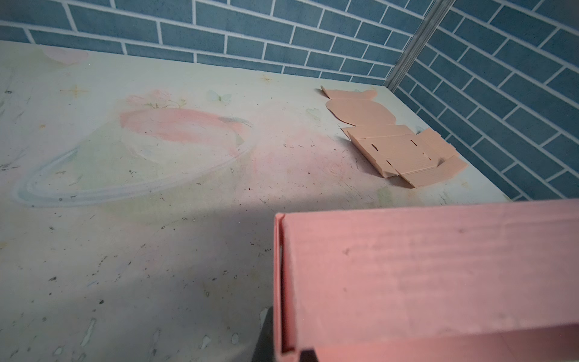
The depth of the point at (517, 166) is 50 cm.
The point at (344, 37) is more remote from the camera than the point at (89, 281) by 38 cm.
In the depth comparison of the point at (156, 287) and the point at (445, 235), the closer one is the point at (445, 235).
